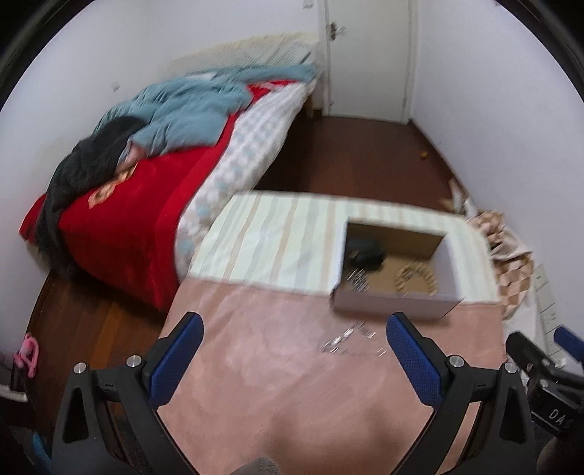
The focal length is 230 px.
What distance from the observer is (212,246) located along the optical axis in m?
0.393

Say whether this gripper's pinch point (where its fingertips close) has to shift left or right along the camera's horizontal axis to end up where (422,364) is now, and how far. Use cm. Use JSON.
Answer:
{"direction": "right", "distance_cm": 5.0}

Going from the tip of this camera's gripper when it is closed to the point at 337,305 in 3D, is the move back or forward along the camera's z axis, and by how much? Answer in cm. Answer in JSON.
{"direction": "forward", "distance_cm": 16.3}

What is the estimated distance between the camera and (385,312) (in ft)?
0.936

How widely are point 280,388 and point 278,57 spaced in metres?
2.222

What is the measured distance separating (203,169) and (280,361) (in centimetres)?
45.3

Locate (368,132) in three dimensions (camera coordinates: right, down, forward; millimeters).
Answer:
(654, -1013, 1691)

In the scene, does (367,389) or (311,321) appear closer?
(367,389)

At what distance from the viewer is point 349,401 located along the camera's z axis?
0.224 metres

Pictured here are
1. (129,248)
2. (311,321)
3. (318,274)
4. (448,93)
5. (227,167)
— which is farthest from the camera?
(448,93)

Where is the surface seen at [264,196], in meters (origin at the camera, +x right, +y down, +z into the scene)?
(-0.063, -0.111, 0.475)

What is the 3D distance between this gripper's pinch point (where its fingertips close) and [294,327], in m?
0.180

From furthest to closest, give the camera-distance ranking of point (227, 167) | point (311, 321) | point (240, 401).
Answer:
1. point (227, 167)
2. point (311, 321)
3. point (240, 401)

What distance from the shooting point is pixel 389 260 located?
34.9 cm

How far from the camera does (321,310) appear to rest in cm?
30.7

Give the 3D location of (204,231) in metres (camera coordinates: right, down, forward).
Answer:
(-0.176, -0.033, 0.420)

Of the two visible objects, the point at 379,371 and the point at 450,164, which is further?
the point at 450,164

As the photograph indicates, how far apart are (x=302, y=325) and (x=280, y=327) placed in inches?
1.23

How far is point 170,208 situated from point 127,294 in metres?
0.718

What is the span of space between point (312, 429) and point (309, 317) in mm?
155

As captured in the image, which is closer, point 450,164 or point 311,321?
point 311,321

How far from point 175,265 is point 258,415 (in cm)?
31.2

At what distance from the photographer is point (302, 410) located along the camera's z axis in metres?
0.221

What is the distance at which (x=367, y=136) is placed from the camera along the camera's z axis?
5.356 ft

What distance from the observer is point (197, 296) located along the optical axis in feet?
1.078

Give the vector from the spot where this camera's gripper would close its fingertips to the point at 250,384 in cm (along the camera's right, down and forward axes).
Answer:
(-5.5, 13.9, 11.5)

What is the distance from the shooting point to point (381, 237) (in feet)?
1.087
